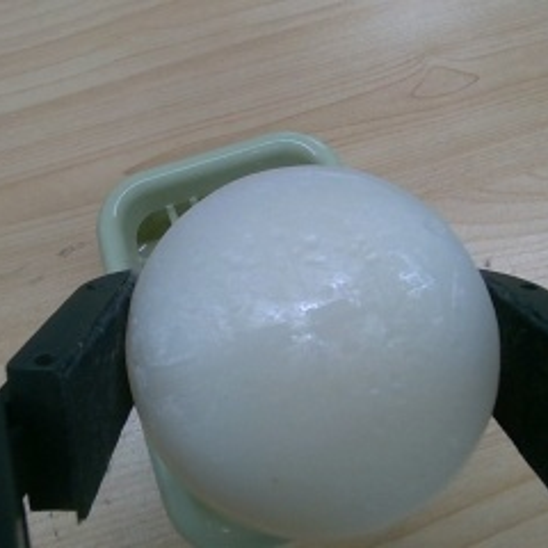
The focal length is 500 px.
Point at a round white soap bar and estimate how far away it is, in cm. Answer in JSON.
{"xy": [313, 348], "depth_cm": 7.1}
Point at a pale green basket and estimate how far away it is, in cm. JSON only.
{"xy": [156, 197], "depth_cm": 16.9}
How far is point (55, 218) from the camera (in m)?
0.197
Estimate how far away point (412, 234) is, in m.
0.079
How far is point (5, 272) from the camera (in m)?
0.190
